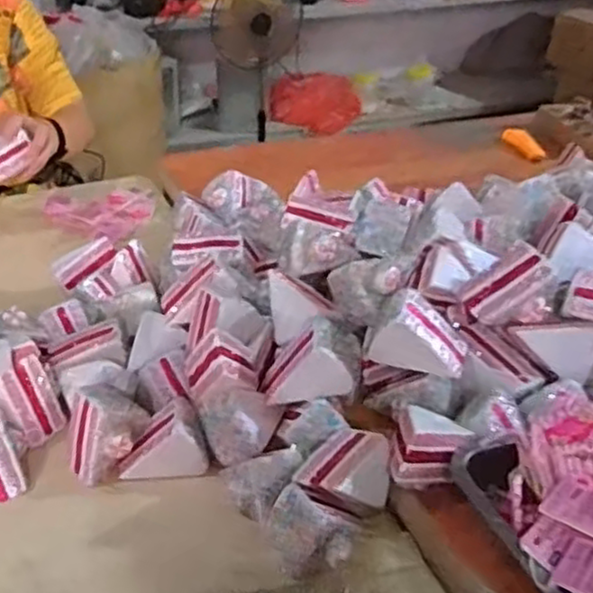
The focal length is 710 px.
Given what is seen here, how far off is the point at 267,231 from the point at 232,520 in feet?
1.552

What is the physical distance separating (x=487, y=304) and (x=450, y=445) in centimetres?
18.0

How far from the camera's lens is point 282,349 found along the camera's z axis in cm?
79.2

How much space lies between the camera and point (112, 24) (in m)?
2.650

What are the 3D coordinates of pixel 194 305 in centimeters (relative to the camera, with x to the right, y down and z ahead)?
(-11.6, 1.1, 79.7)

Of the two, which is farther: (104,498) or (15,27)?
(15,27)

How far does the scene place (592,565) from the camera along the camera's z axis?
1.764 ft

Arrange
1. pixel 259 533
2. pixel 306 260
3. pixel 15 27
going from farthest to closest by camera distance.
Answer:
pixel 15 27, pixel 306 260, pixel 259 533

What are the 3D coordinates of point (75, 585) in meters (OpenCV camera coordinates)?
(-0.193, 0.253, 0.587)

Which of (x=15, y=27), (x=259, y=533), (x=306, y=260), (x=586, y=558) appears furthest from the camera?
(x=15, y=27)

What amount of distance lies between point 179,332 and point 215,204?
349 mm

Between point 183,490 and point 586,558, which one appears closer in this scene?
point 586,558

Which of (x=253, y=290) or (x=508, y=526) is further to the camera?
(x=253, y=290)

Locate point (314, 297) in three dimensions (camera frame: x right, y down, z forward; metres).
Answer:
(0.019, 0.003, 0.822)

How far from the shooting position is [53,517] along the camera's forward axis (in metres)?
0.650

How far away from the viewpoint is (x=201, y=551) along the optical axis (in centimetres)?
61.9

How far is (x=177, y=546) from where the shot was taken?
0.620 m

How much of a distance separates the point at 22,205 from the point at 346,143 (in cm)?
69.4

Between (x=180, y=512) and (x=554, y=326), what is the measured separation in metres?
0.421

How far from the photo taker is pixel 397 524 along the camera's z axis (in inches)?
26.19

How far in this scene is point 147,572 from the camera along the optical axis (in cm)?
59.6

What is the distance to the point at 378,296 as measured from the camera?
78.1cm

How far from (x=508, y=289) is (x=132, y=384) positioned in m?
0.405
